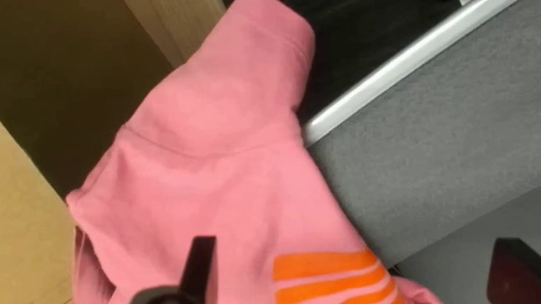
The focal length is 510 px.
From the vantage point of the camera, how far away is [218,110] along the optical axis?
8.39 inches

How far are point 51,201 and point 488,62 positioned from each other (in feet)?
0.971

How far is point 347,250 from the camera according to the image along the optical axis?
20.4 centimetres

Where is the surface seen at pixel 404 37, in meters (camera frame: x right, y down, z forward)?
(0.318, -0.271, 1.239)

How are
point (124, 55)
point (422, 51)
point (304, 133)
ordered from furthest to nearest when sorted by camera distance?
point (124, 55), point (304, 133), point (422, 51)

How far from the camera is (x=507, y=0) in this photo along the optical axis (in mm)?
166

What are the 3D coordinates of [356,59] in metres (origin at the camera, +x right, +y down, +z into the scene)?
(0.213, -0.228, 1.286)

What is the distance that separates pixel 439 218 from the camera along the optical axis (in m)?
0.200

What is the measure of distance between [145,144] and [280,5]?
0.280ft

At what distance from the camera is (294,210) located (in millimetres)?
200

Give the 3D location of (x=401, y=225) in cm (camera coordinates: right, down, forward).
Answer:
(5.2, 2.9, 20.3)

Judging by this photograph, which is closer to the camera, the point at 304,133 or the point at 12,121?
the point at 304,133

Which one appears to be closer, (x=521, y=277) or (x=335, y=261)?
(x=521, y=277)

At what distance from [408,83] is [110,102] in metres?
0.335

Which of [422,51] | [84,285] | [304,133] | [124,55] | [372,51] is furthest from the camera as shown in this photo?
[372,51]

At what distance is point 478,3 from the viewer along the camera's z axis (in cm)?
17.0

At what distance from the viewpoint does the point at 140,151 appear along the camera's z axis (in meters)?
0.231

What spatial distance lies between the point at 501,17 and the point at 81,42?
0.396 m

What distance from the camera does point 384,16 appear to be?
4.066 feet

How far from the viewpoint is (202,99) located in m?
0.221

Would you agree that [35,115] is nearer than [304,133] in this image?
No

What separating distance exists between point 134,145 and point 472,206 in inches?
5.74

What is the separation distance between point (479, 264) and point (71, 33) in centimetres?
55.6
